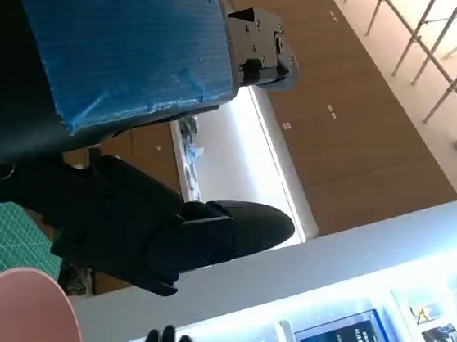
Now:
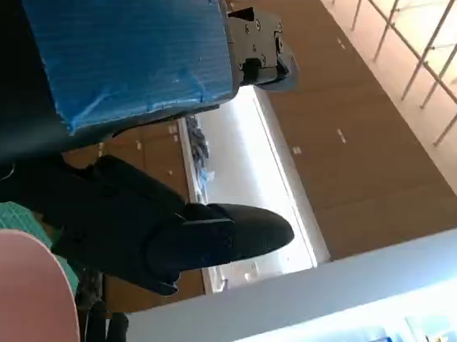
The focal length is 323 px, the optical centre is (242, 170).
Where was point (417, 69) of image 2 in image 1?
[409, 44]
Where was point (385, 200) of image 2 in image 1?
[373, 176]
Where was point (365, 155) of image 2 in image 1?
[355, 131]
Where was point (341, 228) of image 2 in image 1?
[329, 204]
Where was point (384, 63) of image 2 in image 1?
[377, 37]
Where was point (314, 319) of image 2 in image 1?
[302, 293]
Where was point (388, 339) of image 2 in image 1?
[374, 310]
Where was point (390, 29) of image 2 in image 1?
[383, 1]
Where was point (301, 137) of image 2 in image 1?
[292, 112]
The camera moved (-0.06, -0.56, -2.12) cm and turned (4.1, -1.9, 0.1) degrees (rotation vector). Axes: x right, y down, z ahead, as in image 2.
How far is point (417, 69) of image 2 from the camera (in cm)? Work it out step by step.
Same point in image 1: (409, 44)
Lens distortion: small
Without the rotation = (409, 44) rotated by (-4.1, 1.9, -0.1) degrees = (418, 68)
Parallax in x = 418 - 417 = 1 px, too small to triangulate
Depth: about 264.5 cm
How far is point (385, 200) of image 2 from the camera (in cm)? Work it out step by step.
Same point in image 1: (373, 176)
Lens distortion: small
Without the rotation = (373, 176) rotated by (-4.1, 1.9, -0.1) degrees = (386, 199)
Parallax in x = 386 - 385 = 1 px, too small to triangulate
Depth: about 182.5 cm
